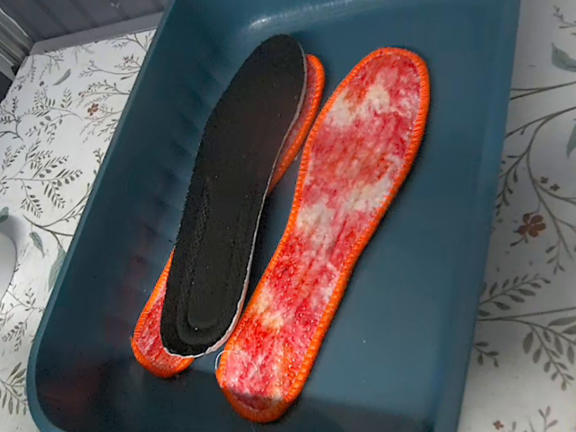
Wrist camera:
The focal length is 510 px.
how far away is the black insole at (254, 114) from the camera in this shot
About 367 millimetres
